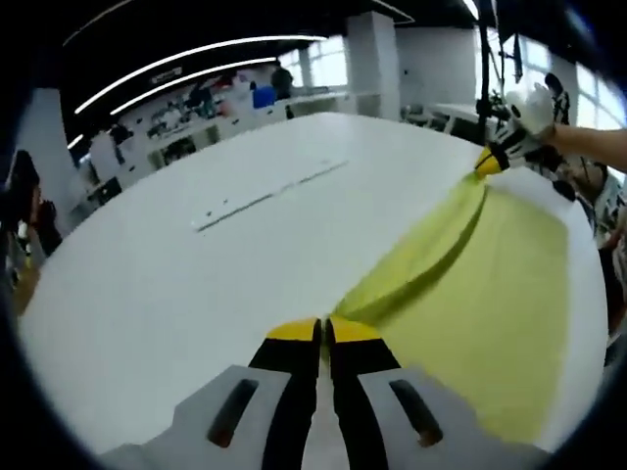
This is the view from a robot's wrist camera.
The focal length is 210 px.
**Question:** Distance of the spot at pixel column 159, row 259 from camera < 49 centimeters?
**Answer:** yes

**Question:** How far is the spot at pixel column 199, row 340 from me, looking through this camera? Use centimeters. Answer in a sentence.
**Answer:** The z-distance from the camera to the spot at pixel column 199, row 340 is 13.7 centimeters.

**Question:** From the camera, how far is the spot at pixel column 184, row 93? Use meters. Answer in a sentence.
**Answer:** The estimated depth of the spot at pixel column 184, row 93 from the camera is 3.730 meters.

